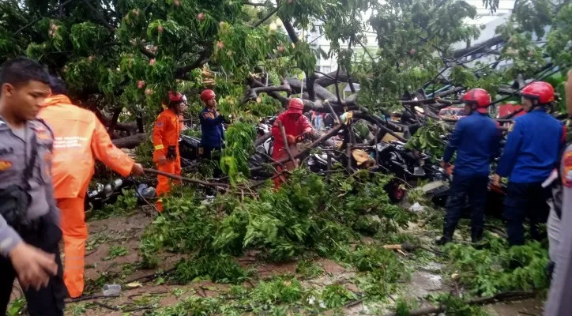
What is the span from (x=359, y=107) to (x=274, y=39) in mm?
2375

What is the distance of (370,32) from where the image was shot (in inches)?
235

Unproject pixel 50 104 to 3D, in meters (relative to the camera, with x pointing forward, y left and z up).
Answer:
(3.45, 1.82, 0.41)

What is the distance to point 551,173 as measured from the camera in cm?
404

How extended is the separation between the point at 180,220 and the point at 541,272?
3230 mm

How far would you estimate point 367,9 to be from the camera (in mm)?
5594

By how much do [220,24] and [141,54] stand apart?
41.4 inches

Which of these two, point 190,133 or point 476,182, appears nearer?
point 476,182

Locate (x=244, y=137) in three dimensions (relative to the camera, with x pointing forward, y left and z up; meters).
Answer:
(4.11, 0.38, 0.19)

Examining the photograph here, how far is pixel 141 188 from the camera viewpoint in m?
6.45

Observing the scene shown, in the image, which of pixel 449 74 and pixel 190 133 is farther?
pixel 190 133

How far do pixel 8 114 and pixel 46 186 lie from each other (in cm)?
39

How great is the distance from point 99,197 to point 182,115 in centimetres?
215

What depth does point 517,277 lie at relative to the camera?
12.0 feet

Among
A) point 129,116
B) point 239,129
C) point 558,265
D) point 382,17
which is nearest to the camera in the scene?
point 558,265

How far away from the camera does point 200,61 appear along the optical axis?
16.0 feet

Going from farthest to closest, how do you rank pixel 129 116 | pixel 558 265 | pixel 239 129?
1. pixel 129 116
2. pixel 239 129
3. pixel 558 265

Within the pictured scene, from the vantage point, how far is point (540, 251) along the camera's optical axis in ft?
12.6

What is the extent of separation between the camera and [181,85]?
6.77 metres

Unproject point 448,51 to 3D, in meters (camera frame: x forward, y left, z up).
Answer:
(6.34, -2.31, 1.51)

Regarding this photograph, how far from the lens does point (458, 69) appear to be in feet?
19.4

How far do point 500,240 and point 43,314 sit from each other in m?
4.26

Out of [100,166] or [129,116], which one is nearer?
[100,166]
